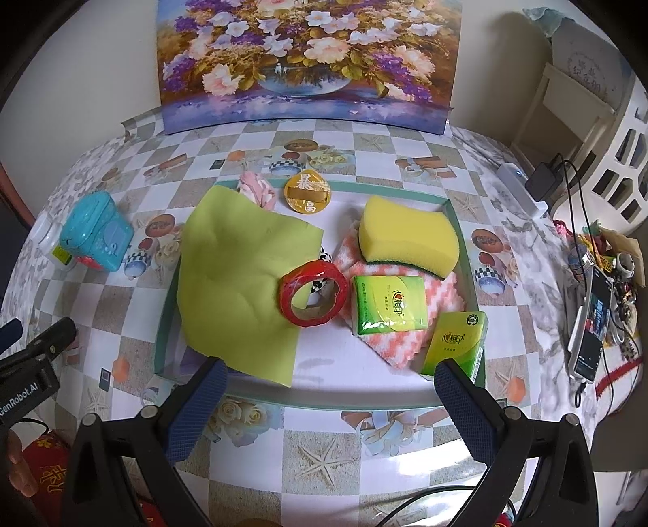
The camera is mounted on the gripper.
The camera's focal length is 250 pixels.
**Question:** Does the red tape roll surpass 2 centimetres in width? (Y/N)
**Answer:** Y

**Question:** Estimate the distance between the camera and the red tape roll. No need to be exact. Say it as you would aloud.
**Answer:** nineteen centimetres

**Question:** the depth at the lime cloth at (239,247)? No need to be exact. Say it as you would aloud.
**Answer:** nineteen centimetres

